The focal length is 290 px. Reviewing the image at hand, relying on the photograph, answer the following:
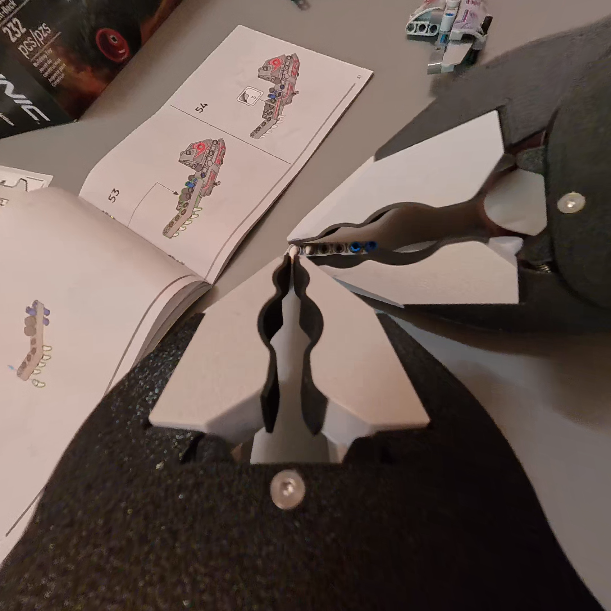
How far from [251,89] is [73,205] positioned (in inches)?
6.00

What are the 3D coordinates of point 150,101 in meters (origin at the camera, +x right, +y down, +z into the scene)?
(-0.123, -0.162, 0.215)

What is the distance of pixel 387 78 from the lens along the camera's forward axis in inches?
8.15

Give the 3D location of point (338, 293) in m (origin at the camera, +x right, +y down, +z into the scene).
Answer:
(0.012, -0.005, 0.108)

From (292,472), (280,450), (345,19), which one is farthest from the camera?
(345,19)

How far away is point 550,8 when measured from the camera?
0.21m

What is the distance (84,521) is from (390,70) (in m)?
0.28

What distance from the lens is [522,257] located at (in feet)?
0.35

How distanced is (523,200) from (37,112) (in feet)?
1.05

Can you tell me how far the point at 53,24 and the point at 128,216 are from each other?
0.449ft

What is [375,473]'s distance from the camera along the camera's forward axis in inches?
2.15

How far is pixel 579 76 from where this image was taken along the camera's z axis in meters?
0.08

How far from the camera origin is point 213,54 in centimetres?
22.2

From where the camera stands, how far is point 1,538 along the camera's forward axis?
0.14 metres

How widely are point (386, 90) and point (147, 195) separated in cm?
18.5

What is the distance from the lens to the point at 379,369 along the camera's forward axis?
80 millimetres

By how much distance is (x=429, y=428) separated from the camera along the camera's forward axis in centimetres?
6.7

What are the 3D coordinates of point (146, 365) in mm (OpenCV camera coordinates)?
(-43, 16, 77)

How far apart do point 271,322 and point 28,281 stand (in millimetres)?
149

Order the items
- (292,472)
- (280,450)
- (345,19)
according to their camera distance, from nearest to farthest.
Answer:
1. (292,472)
2. (280,450)
3. (345,19)

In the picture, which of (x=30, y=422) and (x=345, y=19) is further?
(x=345, y=19)

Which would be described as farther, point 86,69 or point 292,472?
point 86,69

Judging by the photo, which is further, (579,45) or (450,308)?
(450,308)
